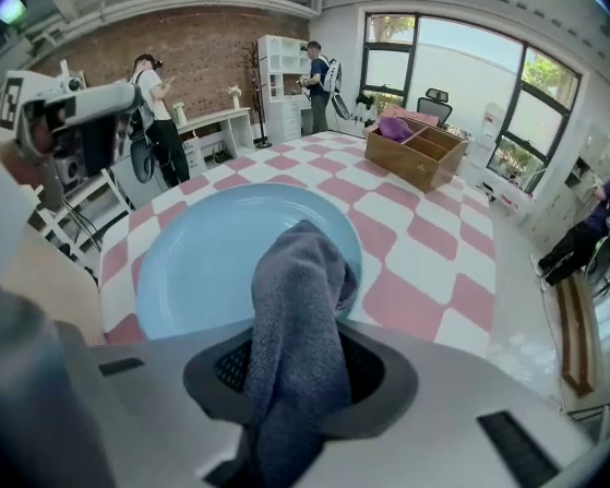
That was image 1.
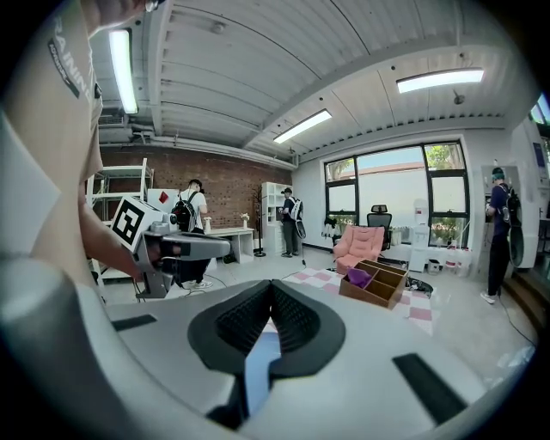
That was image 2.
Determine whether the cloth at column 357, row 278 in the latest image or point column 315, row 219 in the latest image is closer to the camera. That's the cloth at column 357, row 278 in the latest image.
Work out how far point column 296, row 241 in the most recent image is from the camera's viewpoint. It's about 319.5 centimetres away.
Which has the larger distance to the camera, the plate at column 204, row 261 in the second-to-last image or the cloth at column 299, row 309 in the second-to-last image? The plate sits farther back.
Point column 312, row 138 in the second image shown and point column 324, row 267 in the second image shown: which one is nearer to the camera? Point column 324, row 267 in the second image shown, it seems.
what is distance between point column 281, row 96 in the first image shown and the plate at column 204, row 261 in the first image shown Best guess: 344.4 centimetres.
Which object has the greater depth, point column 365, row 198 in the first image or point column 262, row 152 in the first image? The farther one is point column 262, row 152 in the first image.
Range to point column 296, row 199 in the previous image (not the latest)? Estimated at 23.4 centimetres.
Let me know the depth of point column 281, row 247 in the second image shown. Around 327.8 centimetres.
